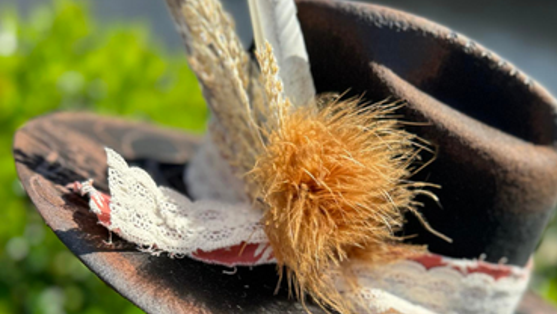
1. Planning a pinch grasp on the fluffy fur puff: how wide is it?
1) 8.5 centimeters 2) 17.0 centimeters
1) 8.5 centimeters
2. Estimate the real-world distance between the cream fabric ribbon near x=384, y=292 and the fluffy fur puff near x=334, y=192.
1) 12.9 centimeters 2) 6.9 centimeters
2) 6.9 centimeters
